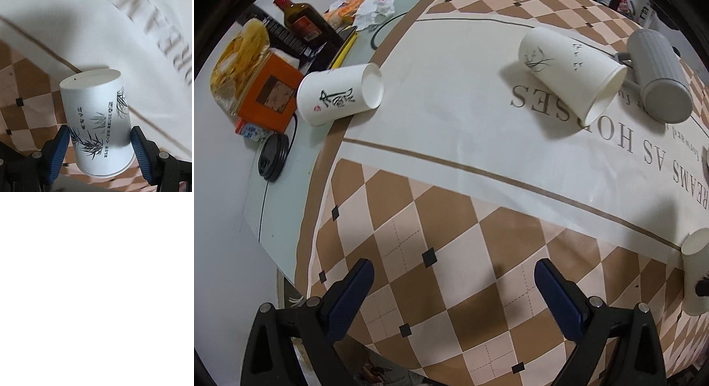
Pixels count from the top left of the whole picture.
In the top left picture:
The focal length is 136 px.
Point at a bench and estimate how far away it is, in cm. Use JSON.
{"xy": [79, 10], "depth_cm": 12.7}
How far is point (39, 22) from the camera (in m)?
0.132
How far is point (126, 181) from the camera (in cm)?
30.9
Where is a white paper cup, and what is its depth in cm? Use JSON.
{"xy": [98, 120], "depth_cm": 10.1}
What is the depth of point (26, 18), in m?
0.128
